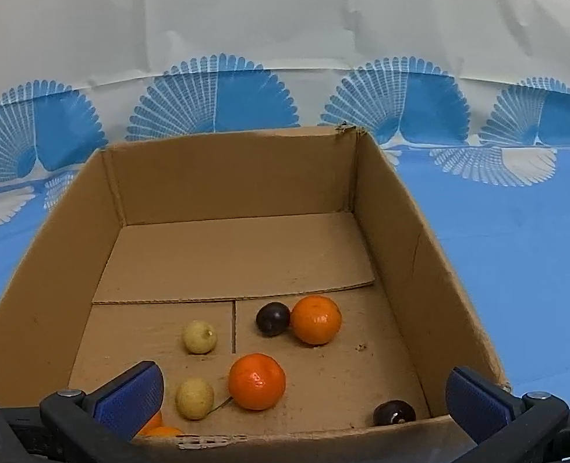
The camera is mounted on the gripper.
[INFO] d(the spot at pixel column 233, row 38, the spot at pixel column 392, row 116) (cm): 28.7
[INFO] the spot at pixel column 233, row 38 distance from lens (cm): 61.6
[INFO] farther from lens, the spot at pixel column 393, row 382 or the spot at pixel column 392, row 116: spot at pixel column 392, row 116
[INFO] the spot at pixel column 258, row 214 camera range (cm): 49.1
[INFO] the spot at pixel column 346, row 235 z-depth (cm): 44.8
